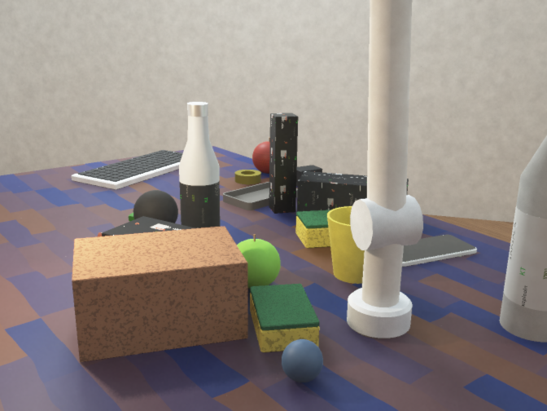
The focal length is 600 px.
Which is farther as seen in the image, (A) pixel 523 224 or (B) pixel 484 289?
(B) pixel 484 289

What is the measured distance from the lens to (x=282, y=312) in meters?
0.681

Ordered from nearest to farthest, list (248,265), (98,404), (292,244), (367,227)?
(98,404)
(367,227)
(248,265)
(292,244)

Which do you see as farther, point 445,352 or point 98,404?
point 445,352

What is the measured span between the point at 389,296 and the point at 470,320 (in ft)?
0.414

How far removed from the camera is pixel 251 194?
1.227m

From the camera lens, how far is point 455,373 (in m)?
0.628

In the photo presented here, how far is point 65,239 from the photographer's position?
0.983 meters

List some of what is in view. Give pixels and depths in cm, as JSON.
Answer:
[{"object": "keyboard", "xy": [131, 170], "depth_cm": 133.8}, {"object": "box", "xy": [283, 162], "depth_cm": 109.5}]

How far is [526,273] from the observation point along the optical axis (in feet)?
2.224

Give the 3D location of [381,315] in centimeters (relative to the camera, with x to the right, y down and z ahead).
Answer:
(12.4, 12.5, 68.1)

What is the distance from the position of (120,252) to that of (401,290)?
14.97 inches

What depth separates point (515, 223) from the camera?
68.8 centimetres

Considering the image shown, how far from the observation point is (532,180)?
65.4 cm

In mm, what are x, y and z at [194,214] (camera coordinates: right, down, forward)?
(-117, 14, 894)

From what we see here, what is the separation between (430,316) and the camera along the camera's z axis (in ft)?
2.447

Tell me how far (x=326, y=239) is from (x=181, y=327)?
1.173ft

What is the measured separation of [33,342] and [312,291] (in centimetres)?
35.1
